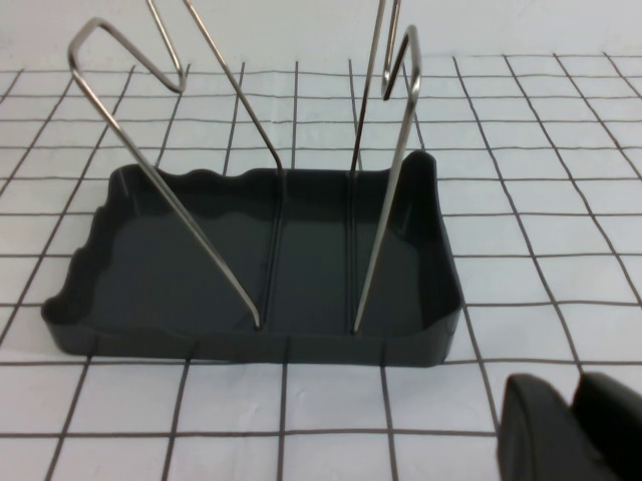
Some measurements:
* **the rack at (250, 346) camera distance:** 298 mm.
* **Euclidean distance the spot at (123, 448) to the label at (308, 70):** No label visible.
